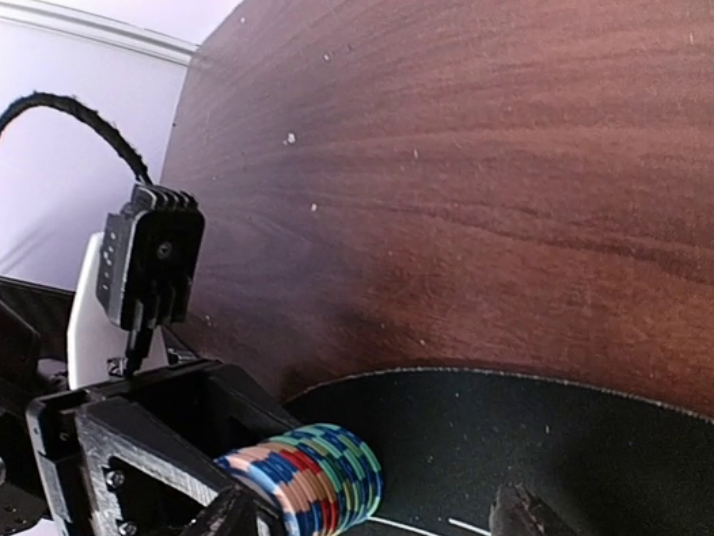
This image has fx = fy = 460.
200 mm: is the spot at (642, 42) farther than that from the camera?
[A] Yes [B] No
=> B
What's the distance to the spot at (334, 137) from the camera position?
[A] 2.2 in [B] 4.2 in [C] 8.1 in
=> C
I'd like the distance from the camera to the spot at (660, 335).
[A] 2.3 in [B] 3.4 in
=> B
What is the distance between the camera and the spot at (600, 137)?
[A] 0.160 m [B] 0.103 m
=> B
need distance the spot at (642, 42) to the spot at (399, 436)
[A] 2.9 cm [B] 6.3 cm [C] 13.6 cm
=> C
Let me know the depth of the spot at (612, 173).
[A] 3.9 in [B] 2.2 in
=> A
